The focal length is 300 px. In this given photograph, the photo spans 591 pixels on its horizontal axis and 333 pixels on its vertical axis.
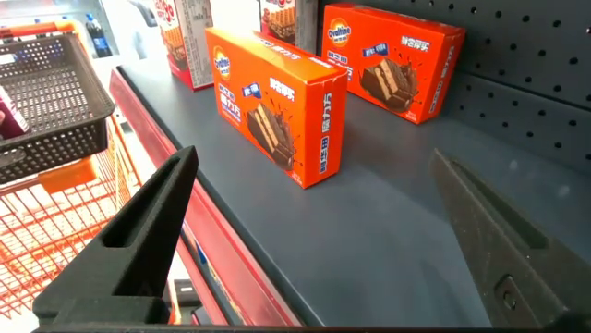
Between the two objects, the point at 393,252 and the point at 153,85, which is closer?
the point at 393,252

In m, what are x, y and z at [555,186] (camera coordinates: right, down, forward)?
(0.241, 0.016, 0.280)

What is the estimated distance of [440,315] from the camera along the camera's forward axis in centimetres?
19.2

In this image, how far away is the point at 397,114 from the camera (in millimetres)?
371

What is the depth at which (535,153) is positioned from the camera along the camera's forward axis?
1.024 feet

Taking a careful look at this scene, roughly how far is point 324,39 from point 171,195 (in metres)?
0.387

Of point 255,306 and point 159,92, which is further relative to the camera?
point 159,92

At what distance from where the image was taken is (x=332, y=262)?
0.714 ft

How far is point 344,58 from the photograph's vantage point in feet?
1.335

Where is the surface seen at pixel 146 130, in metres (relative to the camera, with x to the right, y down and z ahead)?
(-0.178, -0.045, 0.359)

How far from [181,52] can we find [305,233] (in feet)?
1.004

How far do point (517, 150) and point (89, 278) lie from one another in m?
0.381

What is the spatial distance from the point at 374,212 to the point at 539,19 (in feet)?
0.735

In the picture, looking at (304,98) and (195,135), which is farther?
(195,135)

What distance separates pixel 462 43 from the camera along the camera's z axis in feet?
1.032

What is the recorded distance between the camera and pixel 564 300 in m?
0.065

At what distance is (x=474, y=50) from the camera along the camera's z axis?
31.6 centimetres
